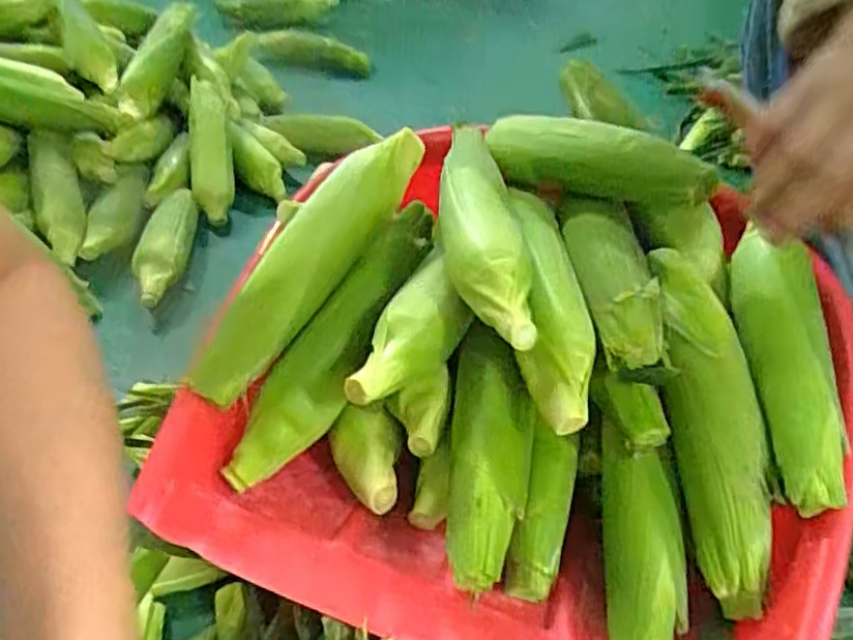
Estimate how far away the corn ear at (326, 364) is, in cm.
52.0
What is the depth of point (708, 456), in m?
0.449
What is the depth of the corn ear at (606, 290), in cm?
49.1
